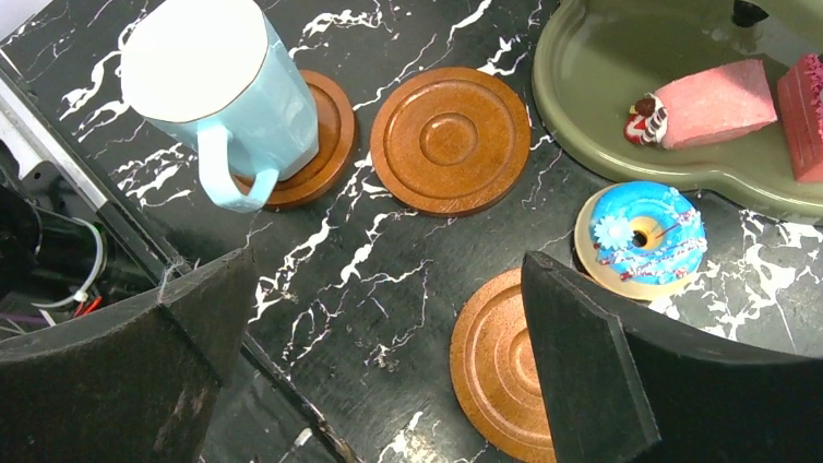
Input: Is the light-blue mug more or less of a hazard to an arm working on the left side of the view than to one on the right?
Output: More.
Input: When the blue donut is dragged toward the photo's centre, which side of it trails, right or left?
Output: Right.
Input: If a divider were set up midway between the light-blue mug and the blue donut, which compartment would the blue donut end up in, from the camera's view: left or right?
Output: Right.
